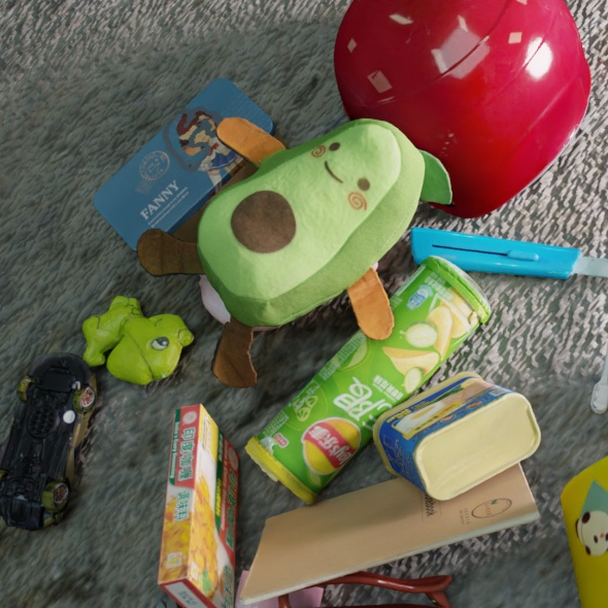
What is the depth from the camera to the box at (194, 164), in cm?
85.5
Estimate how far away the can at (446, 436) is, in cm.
70.4
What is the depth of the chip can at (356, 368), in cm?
75.6
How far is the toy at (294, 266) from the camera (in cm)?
74.2
